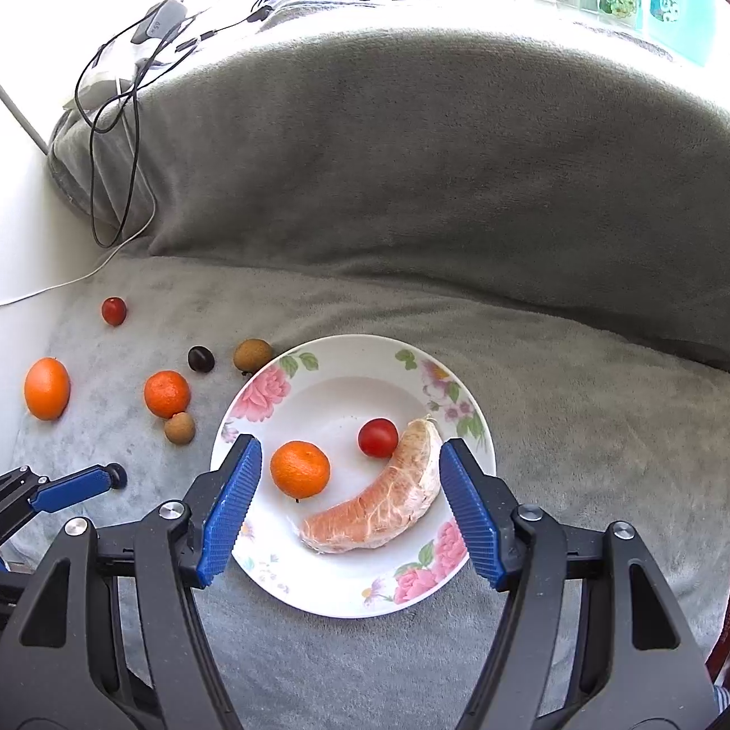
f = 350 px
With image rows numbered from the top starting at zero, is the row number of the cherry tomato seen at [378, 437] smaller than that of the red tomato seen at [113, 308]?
no
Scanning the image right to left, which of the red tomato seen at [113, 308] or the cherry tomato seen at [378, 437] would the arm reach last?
the red tomato
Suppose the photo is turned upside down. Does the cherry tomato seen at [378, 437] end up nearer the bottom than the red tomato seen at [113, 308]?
no
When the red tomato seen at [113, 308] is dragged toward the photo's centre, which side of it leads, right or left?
right
